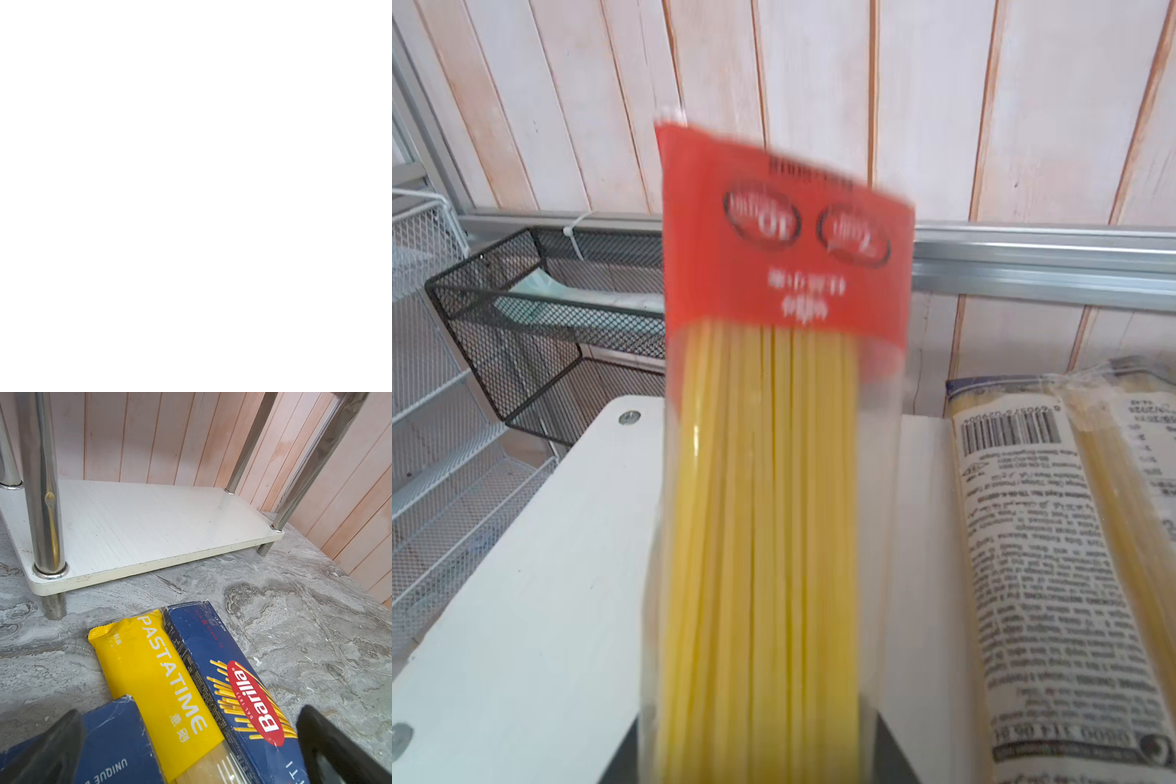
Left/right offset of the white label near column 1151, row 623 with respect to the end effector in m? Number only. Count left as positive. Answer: -0.102
